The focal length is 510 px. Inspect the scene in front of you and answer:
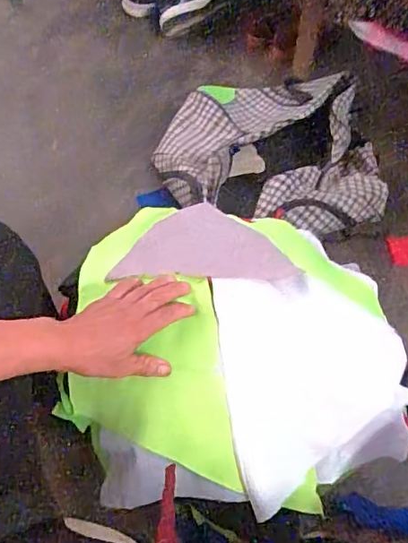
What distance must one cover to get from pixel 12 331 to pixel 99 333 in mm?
90

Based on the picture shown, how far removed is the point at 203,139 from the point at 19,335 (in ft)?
2.423

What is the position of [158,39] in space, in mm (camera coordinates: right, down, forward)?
(-132, -664, 1414)

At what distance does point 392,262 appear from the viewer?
1027 mm

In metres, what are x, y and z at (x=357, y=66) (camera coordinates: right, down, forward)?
(0.320, -0.434, 1.070)

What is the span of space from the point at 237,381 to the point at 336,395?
0.105 m

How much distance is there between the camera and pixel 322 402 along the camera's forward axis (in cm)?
56.1

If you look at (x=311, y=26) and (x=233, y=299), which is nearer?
(x=233, y=299)

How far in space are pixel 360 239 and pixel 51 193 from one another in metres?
0.687

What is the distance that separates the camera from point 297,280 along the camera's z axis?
58.5 centimetres

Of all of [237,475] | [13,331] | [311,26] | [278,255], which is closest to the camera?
[13,331]

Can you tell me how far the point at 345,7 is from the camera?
3.366ft

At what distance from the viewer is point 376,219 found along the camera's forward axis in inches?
41.13

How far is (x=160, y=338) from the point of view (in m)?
0.599

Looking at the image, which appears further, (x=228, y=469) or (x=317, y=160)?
(x=317, y=160)

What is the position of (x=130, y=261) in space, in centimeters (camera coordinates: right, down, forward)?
(-9.4, -1.5, 63.9)

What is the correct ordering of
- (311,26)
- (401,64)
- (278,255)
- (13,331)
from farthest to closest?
(311,26), (401,64), (278,255), (13,331)

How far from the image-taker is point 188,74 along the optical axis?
4.727 ft

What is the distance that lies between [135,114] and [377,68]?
73.1 centimetres

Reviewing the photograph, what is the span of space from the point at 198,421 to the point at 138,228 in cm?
25.9

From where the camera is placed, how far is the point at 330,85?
1.098 meters

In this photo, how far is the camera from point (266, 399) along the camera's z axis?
56.4cm

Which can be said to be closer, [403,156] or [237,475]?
[237,475]
